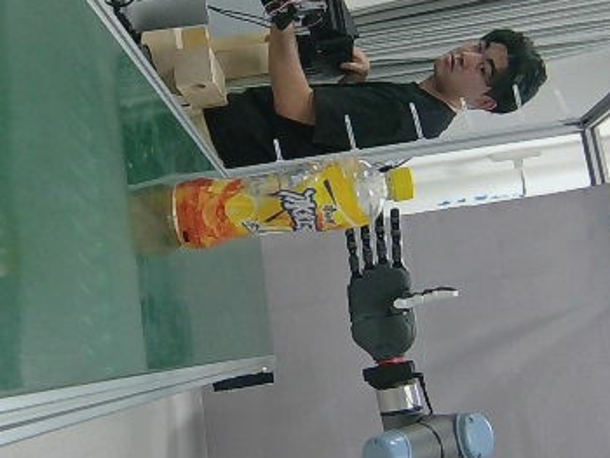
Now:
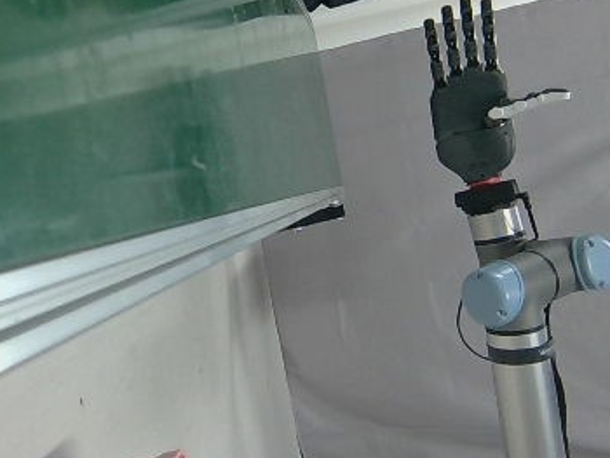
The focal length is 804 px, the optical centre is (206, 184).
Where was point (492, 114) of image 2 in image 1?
[396, 303]
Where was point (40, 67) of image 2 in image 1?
[71, 296]
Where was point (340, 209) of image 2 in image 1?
[270, 376]
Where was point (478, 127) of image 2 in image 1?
[385, 314]
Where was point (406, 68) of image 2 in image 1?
[335, 256]
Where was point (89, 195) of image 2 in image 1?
[85, 356]
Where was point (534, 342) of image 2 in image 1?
out of view
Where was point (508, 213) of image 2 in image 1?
[408, 389]
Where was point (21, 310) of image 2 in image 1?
[57, 405]
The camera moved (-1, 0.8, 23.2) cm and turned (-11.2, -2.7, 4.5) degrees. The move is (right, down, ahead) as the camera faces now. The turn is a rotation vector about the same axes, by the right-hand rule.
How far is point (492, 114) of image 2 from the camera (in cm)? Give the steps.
Match in image 1: (396, 303)
Lens distortion: small
Without the rotation = (396, 303) rotated by (11.2, 2.7, -4.5) degrees = (438, 129)
Parallax in x = 438 - 492 = -54 px
Pixels from centre = 438 - 206 = 232 px
Depth = (focal length * move right - pixels from centre * move ahead) / parallax = (804 * (-1) - 232 * 23.2) / (-54) = (-804 - 5382.4) / (-54) = -6186.4 / (-54) = 114.6 cm
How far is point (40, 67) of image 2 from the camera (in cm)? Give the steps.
Match in image 1: (71, 296)
Lens distortion: small
Without the rotation = (71, 296) rotated by (11.2, 2.7, -4.5) degrees = (114, 147)
Parallax in y = 147 - 67 = 80 px
Pixels from centre = 147 - 184 = -37 px
Depth = (focal length * move down - pixels from centre * move ahead) / parallax = (804 * 0.8 - (-37) * 23.2) / 80 = (643.2 - (-858.4)) / 80 = 1501.6 / 80 = 18.8 cm
